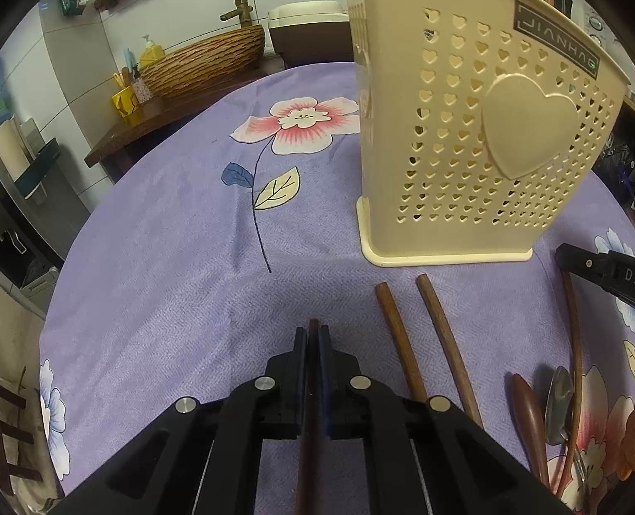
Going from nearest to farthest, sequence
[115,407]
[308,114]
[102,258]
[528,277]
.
[115,407] → [528,277] → [102,258] → [308,114]

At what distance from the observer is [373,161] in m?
0.10

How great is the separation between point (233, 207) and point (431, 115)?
15.5 cm

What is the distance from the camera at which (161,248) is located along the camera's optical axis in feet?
0.57

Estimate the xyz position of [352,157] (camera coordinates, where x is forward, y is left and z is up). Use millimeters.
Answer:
(215, -31, 89)

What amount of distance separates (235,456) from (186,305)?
0.388ft

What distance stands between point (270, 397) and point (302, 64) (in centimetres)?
66.7

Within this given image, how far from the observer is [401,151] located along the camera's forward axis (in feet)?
0.28

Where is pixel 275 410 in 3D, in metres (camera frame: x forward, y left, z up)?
(0.067, 0.012, -0.046)

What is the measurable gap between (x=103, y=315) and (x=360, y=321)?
0.19 m

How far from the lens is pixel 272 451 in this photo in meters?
0.09

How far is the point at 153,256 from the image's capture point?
169mm

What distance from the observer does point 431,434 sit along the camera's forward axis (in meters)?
0.05

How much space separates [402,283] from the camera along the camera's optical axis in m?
0.14

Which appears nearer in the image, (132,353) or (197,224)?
(132,353)

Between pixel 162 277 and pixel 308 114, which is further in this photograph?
pixel 308 114

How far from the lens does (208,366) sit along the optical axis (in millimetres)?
119

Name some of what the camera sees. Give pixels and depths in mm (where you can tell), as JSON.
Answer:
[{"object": "dark wooden chopstick", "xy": [309, 405]}, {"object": "spoons", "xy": [557, 401]}, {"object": "cream utensil holder", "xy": [478, 155], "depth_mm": 82}, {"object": "purple-clothed table", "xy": [166, 259], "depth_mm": 165}]
